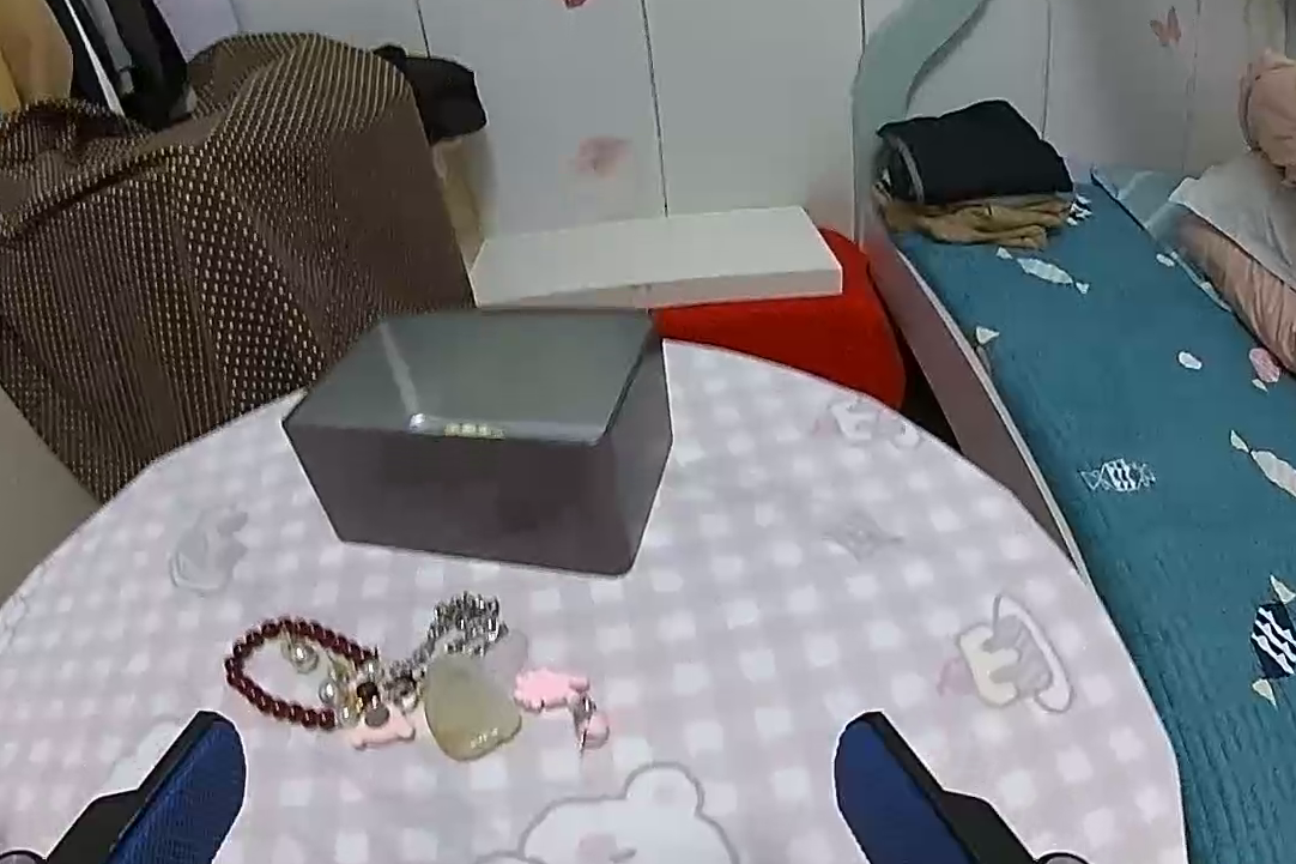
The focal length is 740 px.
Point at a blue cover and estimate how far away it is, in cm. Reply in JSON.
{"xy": [1174, 476], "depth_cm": 58.3}
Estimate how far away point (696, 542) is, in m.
0.296
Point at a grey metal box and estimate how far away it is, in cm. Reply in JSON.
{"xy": [462, 433], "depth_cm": 26.4}
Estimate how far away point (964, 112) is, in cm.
99.8
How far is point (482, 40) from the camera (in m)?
1.130
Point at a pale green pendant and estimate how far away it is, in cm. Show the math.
Location: (468, 714)
Opposite edges: (428, 726), (497, 686)
Span in the image = sqrt((497 - 428)^2 + (726 - 686)^2) = 80 px
Physical span: about 2.8 cm
Distance from the camera = focal length * physical span / span in the image = 740 * 2.8 / 80 = 25.9 cm
